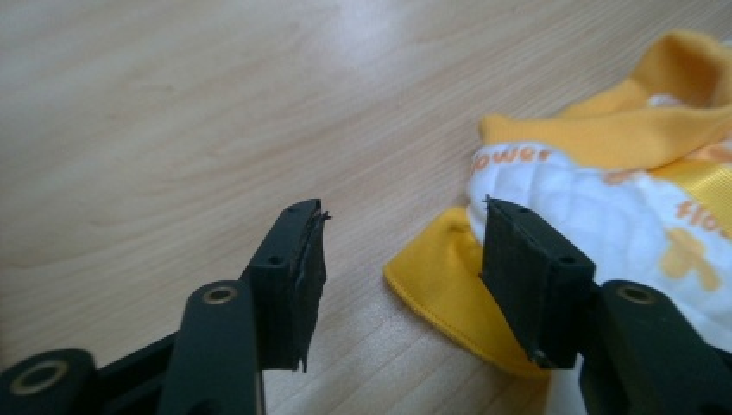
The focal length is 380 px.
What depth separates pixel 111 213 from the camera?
15.4cm

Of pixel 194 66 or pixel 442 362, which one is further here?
pixel 194 66

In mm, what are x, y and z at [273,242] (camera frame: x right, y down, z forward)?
(-20, 7, 80)

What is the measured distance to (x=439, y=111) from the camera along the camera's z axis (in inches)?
6.81

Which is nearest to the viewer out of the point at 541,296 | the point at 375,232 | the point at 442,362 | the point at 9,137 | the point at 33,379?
the point at 33,379

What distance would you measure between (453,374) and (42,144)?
20.3cm

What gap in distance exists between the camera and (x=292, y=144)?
167mm

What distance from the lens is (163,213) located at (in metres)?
0.153

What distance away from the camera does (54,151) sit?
0.558ft

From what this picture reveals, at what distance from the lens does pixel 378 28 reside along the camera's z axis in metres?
0.201

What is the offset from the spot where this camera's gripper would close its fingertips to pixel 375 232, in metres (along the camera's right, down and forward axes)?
(-0.006, 0.002, 0.033)

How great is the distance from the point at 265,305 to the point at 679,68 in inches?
7.05

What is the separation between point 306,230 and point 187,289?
7.6 centimetres

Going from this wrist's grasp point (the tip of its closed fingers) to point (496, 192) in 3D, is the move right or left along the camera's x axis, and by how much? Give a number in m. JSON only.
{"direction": "right", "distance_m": 0.029}

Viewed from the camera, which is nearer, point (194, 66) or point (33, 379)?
point (33, 379)

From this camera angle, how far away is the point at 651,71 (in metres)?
0.157

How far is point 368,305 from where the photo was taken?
0.133 meters

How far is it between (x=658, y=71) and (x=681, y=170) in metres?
0.049

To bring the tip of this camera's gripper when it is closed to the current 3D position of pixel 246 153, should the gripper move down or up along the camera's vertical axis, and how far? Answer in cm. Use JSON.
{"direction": "up", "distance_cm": 3.2}

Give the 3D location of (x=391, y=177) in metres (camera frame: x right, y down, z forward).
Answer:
(0.010, -0.013, 0.158)

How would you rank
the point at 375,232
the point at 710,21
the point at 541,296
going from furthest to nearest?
the point at 710,21, the point at 375,232, the point at 541,296

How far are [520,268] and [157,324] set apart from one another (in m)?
0.123

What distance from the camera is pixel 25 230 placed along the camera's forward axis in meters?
0.152

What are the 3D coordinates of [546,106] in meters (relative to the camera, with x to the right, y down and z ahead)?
(0.083, -0.047, 0.172)

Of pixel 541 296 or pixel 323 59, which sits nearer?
pixel 541 296

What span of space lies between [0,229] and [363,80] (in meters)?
0.167

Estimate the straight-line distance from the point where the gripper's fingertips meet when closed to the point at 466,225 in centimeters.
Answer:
2.2
